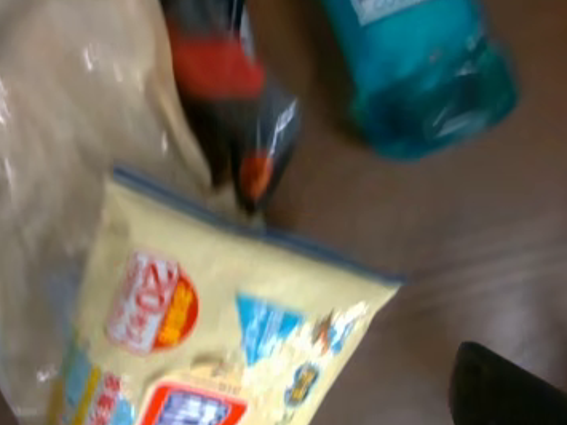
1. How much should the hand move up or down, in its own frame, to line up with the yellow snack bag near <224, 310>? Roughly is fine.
Down: 6 centimeters
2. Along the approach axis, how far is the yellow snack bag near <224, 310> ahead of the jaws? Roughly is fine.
10 centimeters
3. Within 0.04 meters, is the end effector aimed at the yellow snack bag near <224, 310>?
No
